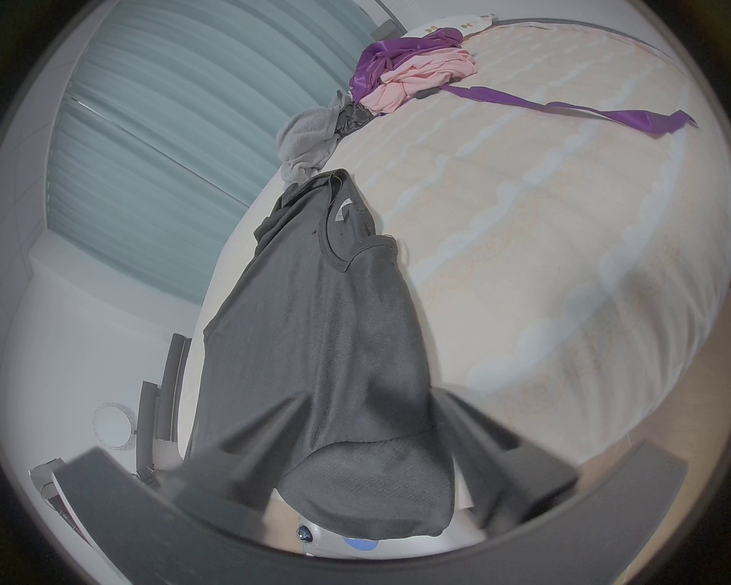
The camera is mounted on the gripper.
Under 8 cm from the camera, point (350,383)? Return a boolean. false
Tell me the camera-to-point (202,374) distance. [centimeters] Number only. 43.4
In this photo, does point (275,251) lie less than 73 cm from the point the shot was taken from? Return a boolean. true
